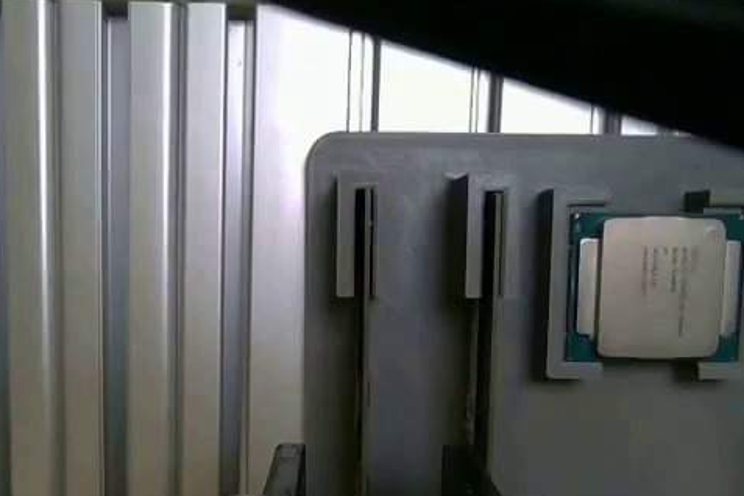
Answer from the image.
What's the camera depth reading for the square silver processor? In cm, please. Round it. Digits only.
18
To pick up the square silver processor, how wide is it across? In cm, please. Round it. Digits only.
4
